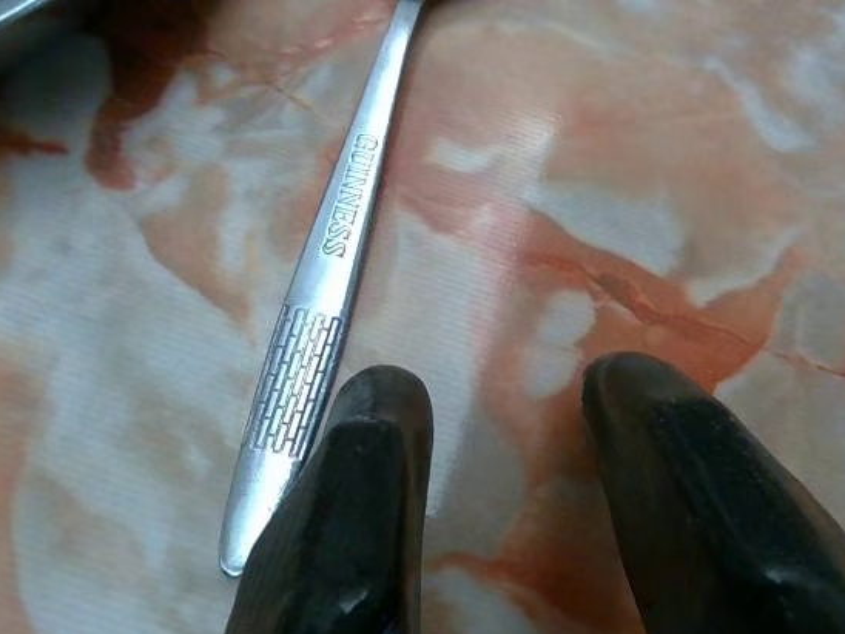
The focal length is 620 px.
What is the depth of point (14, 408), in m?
0.112
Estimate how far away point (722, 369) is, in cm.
11.2
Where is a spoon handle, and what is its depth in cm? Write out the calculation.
Location: (323, 295)
Endpoints: (293, 278), (354, 296)
Size in the image = sqrt((354 - 293)**2 + (296 - 278)**2) = 64 px
Real size ~ 1.2 cm
Distance from the camera = focal length * real size / size in the image = 620 * 1.2 / 64 = 11.6 cm
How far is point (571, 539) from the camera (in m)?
0.103
